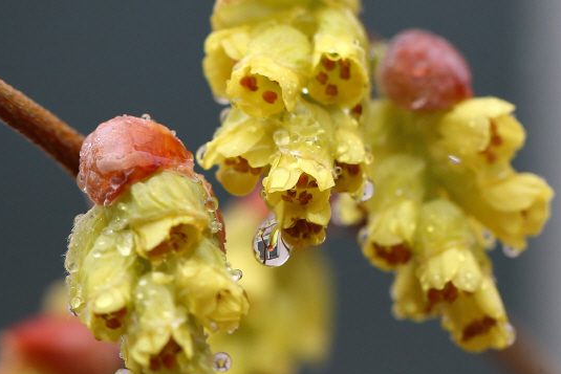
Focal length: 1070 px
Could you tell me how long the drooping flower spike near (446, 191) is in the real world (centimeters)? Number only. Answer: 3
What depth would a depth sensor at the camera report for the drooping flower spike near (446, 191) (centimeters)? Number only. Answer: 10
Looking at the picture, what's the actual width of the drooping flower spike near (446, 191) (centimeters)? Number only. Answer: 2
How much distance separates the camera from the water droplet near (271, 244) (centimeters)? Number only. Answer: 9
